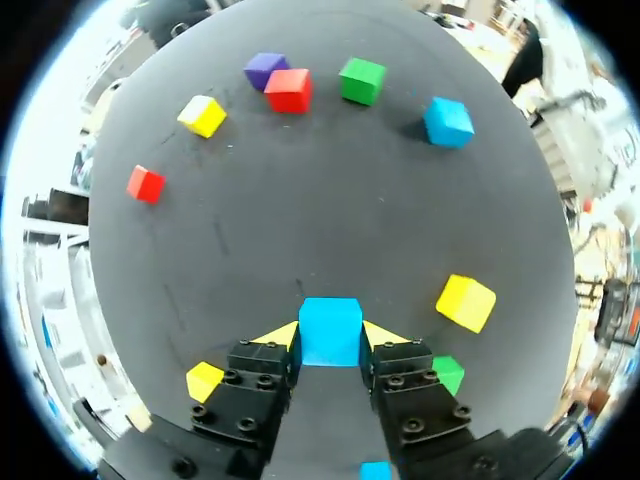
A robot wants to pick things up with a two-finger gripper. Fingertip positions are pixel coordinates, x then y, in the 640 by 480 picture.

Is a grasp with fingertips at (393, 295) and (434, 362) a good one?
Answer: No

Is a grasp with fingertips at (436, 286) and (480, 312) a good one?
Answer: Yes

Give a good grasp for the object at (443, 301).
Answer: [[428, 273], [484, 324]]

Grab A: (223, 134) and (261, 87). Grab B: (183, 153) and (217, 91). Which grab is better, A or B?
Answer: B

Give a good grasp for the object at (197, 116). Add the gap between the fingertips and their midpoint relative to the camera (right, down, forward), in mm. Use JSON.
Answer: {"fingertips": [[188, 145], [225, 98]], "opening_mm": 61, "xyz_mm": [-124, -125, 159]}

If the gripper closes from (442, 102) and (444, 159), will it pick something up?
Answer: Yes

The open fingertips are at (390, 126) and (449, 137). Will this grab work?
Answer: No

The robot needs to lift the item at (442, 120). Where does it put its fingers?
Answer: [[424, 95], [470, 168]]

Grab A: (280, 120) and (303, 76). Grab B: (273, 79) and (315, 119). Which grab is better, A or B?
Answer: A

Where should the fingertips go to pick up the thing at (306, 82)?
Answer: [[255, 98], [333, 98]]

